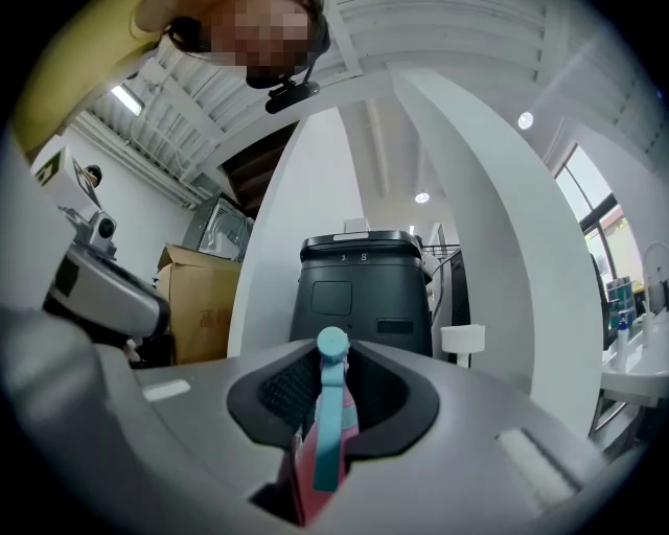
The 3D distance between the spot at pixel <244, 212> and the spot at pixel <400, 213> comes to 582 centimeters.
The camera depth at the spot at pixel <457, 329> is 10 centimeters.
The spot at pixel <347, 152> appears at a camera distance of 228 centimeters.
Measured point to point, the spot at pixel <376, 173> and the spot at pixel <444, 216> are 308 centimeters apart.
In the comparison between the spot at pixel <400, 213> and the spot at pixel <353, 142>, the closer to the camera is the spot at pixel <353, 142>.
